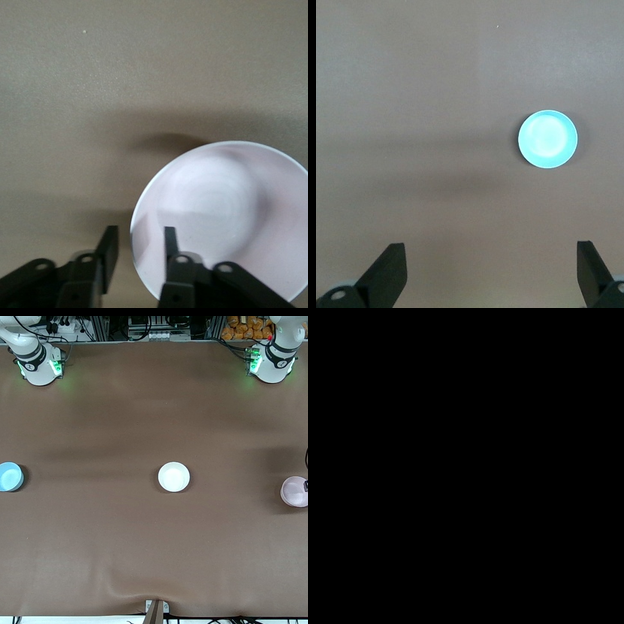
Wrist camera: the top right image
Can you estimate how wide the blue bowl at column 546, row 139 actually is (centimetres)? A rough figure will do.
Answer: 13cm
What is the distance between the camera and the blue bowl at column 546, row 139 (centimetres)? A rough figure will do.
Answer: 63cm
